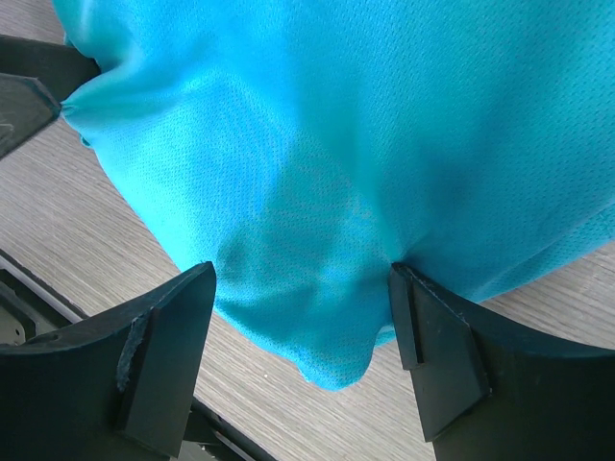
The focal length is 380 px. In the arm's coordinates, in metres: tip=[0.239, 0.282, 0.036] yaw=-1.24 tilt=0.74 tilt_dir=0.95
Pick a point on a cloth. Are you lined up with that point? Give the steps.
Cloth: pixel (300, 144)
Where the gripper would land, going straight down: (301, 275)
Error right in the image: about 0.000 m
Error up in the image: about 0.051 m
Image right, in the arm's axes = (cos(yaw), sin(yaw)) = (cos(-1.24), sin(-1.24)) = (0.325, -0.946)
Image up, in the arm's axes = (-sin(yaw), cos(yaw)) = (0.946, 0.325)
Move = error right * image right + error up * image up = 0.000 * (0.325, -0.946) + 0.051 * (0.946, 0.325) = (0.048, 0.017) m
Goal = tip + move = (0.239, 0.282) + (0.048, 0.017) = (0.287, 0.299) m
Length of the move = sqrt(0.048^2 + 0.017^2) = 0.051 m
Lined up (within 0.02 m)? 0.051 >= 0.02, so no
